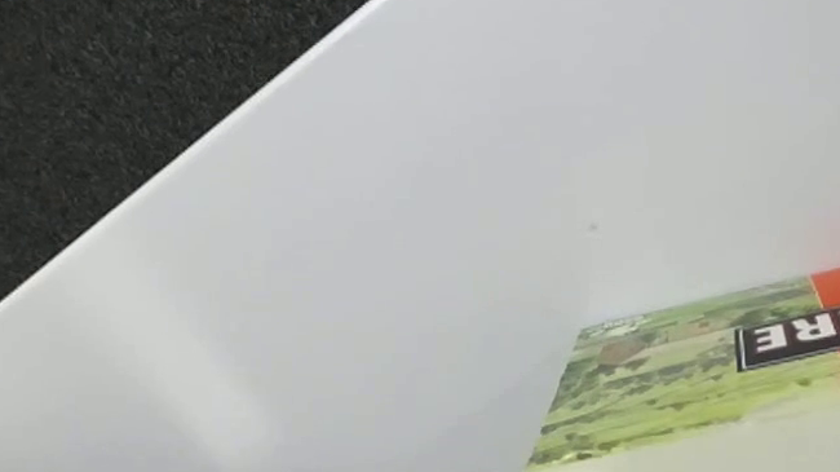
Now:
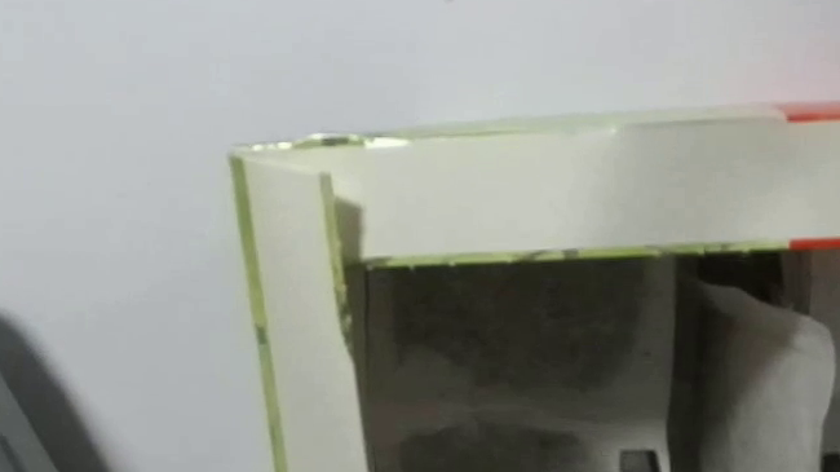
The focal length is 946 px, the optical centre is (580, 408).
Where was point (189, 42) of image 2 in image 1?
[423, 298]
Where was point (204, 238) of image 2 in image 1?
[457, 422]
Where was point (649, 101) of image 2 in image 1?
[757, 270]
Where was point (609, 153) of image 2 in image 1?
[748, 440]
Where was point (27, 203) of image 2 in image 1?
[335, 422]
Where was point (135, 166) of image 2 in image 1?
[401, 384]
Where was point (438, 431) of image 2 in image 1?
out of view
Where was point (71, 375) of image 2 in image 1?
out of view
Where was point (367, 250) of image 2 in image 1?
out of view
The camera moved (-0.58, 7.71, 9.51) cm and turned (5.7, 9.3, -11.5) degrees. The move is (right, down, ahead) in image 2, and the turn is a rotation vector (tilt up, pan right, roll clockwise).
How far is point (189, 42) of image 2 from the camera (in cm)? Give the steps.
Match in image 1: (423, 298)
Lens distortion: small
Corrected for the turn = (423, 298) rotated by (-5.7, -9.3, 11.5) degrees = (279, 344)
Shift in y = 344 - 42 = 302 px
Pixels from centre = 344 - 408 = -64 px
Depth = (focal length * move down - pixels from centre * move ahead) / shift = (946 * 7.71 - (-64) * 9.51) / 302 = (7293.66 - (-608.64)) / 302 = 7902.3 / 302 = 26.2 cm
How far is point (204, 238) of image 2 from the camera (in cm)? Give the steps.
Match in image 1: (457, 422)
Lens distortion: small
Corrected for the turn = (457, 422) rotated by (-5.7, -9.3, 11.5) degrees = (286, 477)
Shift in y = 477 - 238 = 239 px
Pixels from centre = 477 - 408 = 69 px
Depth = (focal length * move down - pixels from centre * move ahead) / shift = (946 * 7.71 - 69 * 9.51) / 239 = (7293.66 - 656.19) / 239 = 6637.47 / 239 = 27.8 cm
